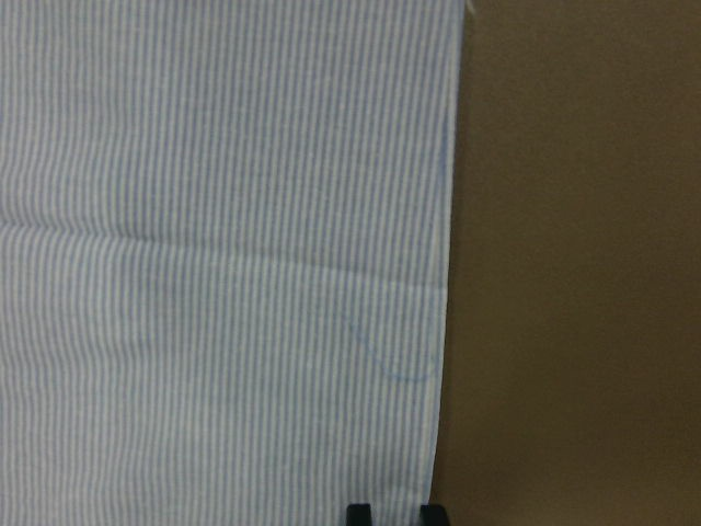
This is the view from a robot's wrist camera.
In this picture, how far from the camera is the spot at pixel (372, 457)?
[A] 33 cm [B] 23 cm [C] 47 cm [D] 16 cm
[D] 16 cm

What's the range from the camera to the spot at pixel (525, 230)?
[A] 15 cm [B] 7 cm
[A] 15 cm

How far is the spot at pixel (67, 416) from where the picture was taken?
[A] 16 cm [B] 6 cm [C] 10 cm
[A] 16 cm

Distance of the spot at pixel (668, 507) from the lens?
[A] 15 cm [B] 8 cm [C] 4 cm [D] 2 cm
[A] 15 cm

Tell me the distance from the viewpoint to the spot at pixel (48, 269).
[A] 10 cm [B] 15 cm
[B] 15 cm

